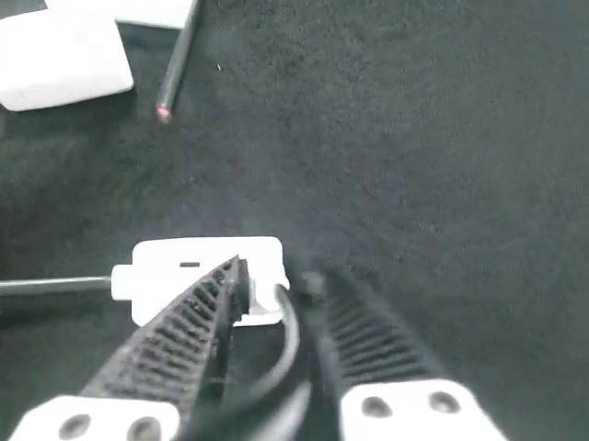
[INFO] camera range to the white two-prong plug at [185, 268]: 13 centimeters
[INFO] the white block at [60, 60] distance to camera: 15 centimeters
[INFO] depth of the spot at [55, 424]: 7 centimeters
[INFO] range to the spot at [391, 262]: 17 centimeters
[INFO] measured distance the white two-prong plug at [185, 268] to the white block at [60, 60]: 9 centimeters
